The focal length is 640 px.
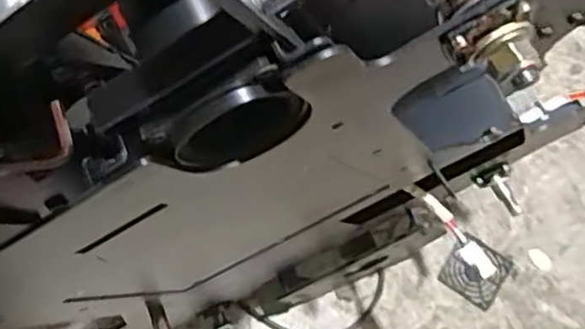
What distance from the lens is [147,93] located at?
0.210 meters

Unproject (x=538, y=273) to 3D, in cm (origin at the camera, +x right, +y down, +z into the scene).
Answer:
(25.1, 11.0, 76.4)

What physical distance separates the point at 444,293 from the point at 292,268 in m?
0.171

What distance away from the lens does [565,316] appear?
30.06 inches

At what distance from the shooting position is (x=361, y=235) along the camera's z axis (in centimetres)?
72.0

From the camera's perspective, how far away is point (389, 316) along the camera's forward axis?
2.412 feet

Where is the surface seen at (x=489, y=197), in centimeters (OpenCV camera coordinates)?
(20.5, 3.2, 76.2)

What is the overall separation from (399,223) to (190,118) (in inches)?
21.49

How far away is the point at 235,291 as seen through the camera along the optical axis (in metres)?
0.647

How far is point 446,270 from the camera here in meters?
0.753

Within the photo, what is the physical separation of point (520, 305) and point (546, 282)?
3.7 cm

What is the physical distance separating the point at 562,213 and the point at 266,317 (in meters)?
0.341

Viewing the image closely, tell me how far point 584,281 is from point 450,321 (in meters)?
0.150

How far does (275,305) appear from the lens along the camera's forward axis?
710mm

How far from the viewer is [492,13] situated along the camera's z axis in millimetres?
227

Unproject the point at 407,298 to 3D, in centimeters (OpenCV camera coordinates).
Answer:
(11.4, 13.8, 74.0)

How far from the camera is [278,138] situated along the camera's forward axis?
0.260 metres
